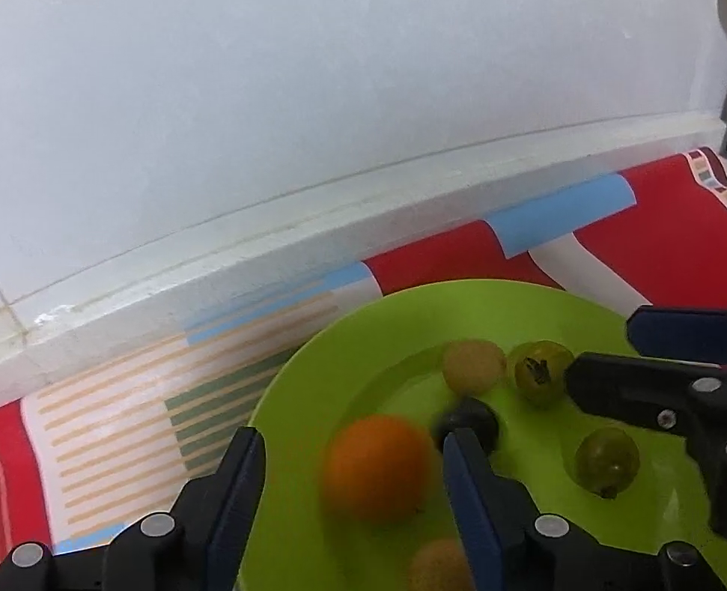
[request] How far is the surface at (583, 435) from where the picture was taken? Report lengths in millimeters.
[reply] ~182 mm
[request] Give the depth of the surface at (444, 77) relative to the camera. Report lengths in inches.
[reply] ~9.1 in
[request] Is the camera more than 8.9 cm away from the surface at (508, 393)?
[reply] Yes
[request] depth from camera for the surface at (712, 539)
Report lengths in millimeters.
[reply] ~128 mm
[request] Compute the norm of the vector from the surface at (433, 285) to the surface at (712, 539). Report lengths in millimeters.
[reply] ~184 mm
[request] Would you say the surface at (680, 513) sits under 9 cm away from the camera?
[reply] No
